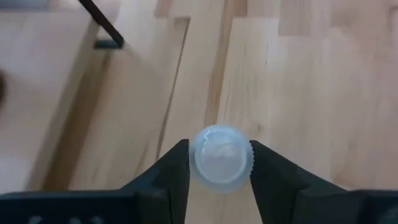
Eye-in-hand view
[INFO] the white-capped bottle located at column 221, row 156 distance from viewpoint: 9.5 centimetres.
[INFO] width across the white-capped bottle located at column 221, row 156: 3.1 centimetres.
